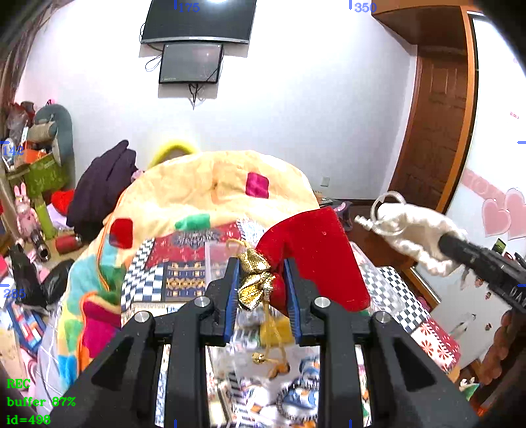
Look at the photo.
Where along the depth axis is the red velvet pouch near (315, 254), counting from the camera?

Roughly 0.125 m from the viewpoint.

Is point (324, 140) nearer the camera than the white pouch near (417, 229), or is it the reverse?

The white pouch near (417, 229) is nearer the lens.

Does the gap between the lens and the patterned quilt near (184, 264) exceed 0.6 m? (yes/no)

no

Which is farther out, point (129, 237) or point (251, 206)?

My answer is point (251, 206).

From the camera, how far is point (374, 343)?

Roughly 0.053 m.

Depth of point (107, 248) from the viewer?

Maybe 0.412 m.

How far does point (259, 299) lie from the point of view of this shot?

The depth is 0.100 m.

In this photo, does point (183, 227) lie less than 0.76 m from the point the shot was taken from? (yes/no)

yes

